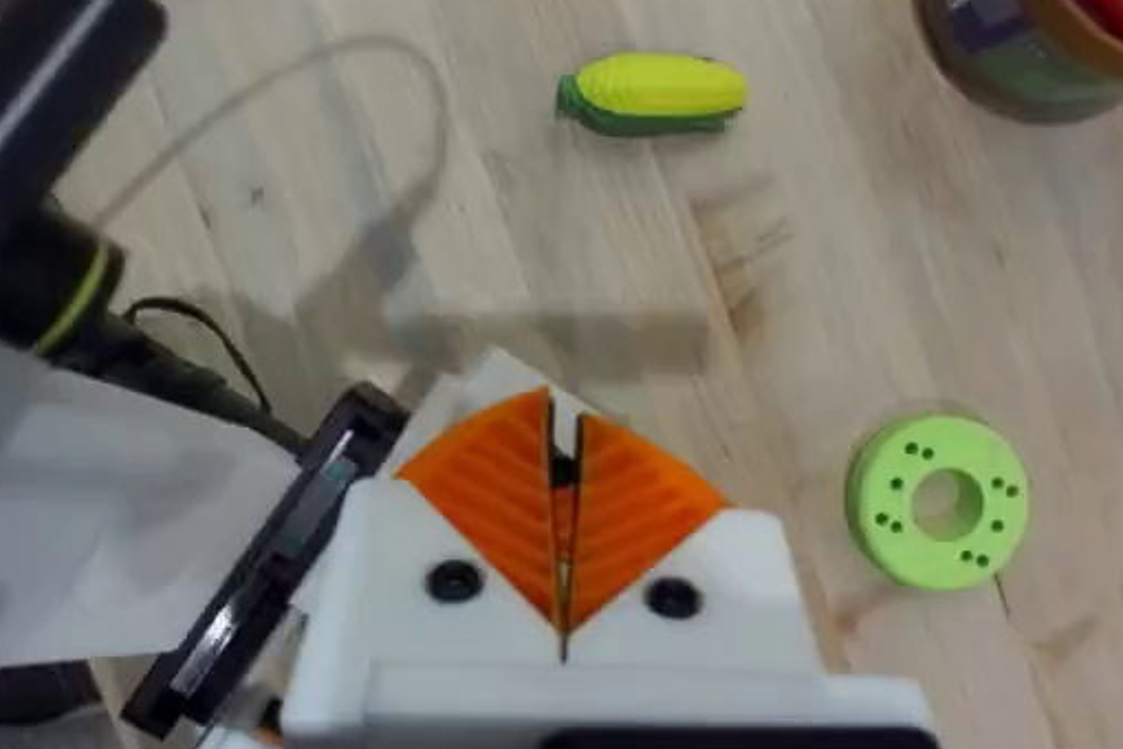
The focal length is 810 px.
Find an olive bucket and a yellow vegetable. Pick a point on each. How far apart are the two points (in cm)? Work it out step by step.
Olive bucket: at (1027, 49), depth ~ 35.2 cm
Yellow vegetable: at (652, 91), depth ~ 37.1 cm
Gap in the image plane ~ 16.2 cm
Depth gap = 37.1 - 35.2 = 1.9 cm
Straight-line distance = sqrt(gap in the image plane**2 + depth gap**2) = sqrt(16.2**2 + 1.9**2) = 16.3 cm
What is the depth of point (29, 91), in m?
0.096
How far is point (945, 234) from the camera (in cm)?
41.8
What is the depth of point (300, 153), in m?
0.392
